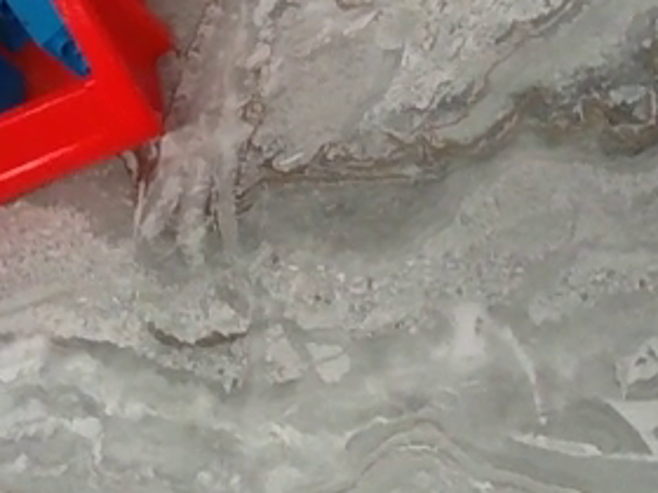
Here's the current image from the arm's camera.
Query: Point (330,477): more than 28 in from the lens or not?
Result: No.
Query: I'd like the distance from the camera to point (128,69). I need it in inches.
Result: It's 12.9 in away.
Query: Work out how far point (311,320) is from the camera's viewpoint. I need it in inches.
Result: That's 12.2 in.
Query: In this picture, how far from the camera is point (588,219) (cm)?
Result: I'd estimate 28.0 cm.
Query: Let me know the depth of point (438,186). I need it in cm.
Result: Looks like 30.5 cm.
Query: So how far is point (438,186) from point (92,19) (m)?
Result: Looks like 0.128 m.
